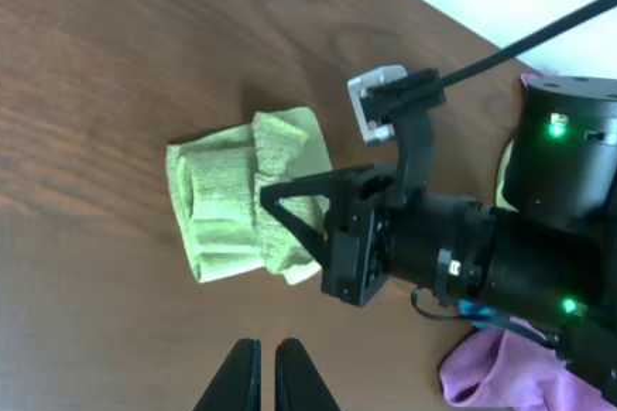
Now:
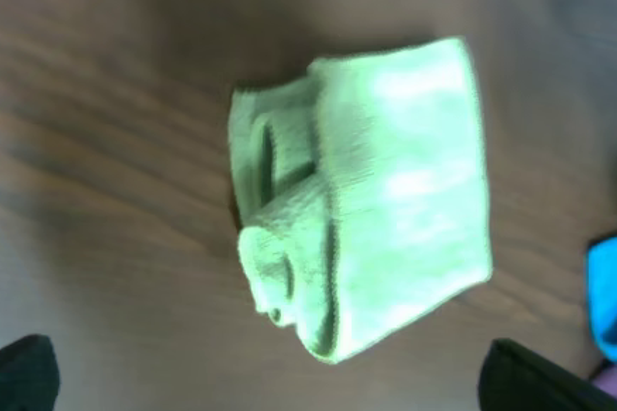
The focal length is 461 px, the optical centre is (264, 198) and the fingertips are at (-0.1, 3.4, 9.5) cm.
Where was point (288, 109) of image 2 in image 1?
[201, 152]
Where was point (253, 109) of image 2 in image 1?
[178, 153]
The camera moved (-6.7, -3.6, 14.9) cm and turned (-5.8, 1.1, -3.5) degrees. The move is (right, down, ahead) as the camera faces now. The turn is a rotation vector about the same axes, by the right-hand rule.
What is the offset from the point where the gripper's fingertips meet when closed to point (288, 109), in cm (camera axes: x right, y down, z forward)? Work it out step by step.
Same point in image 1: (201, 152)
Lens distortion: small
Without the rotation = (201, 152) rotated by (5.8, -1.1, 3.5) degrees = (195, 100)
Disparity in x = 195 - 288 = -93 px
Pixels from centre = 195 - 264 = -69 px
Depth = (focal length * move right - pixels from centre * move ahead) / disparity = (461 * (-6.7) - (-69) * 14.9) / (-93) = (-3088.7 - (-1028.1)) / (-93) = -2060.6 / (-93) = 22.2 cm
Right of the camera = (x - centre x) * depth / focal length = (288 - 264) * 22.2 / 461 = 1.2 cm
Down from the camera = (y - centre y) * depth / focal length = (109 - 198) * 22.2 / 461 = -4.3 cm
Offset = (right, down, depth) - fingertips = (1.2, -4.3, 22.2) - (-0.1, 3.4, 9.5) = (1.3, -7.7, 12.7) cm
Between the fingers? no
